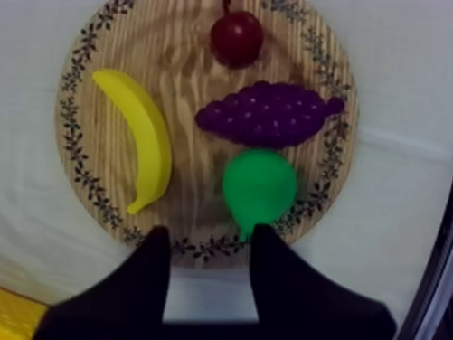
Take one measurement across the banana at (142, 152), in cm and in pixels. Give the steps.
Actual span ≈ 13.9 cm
Endpoints: (121, 72), (155, 200)
Apparent span = √((155 − 121)² + (200 − 72)²) = 132 px
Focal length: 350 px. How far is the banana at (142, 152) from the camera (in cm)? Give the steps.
Depth = focal length × actual span ÷ apparent span = 350 × 13.9 ÷ 132 = 36.9 cm
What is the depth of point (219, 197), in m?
0.38
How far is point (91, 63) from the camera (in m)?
0.37
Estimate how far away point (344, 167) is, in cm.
33.9
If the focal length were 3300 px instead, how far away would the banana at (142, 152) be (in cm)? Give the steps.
Depth = focal length × actual span ÷ apparent span = 3300 × 13.9 ÷ 132 = 347.5 cm
